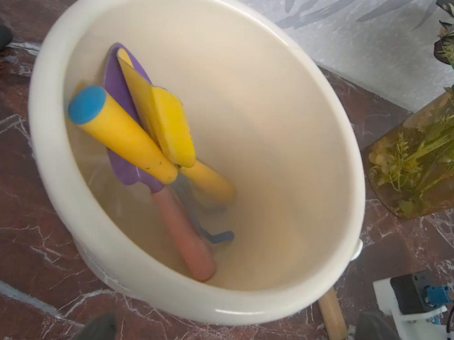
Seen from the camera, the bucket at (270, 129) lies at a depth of 30 centimetres.
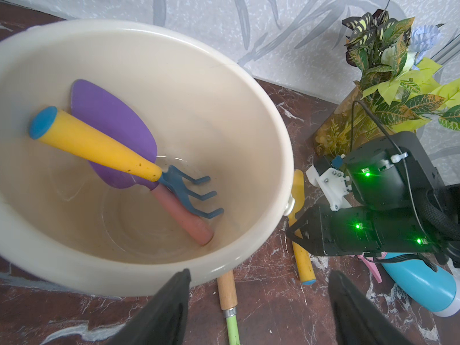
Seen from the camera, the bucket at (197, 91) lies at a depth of 23 centimetres.
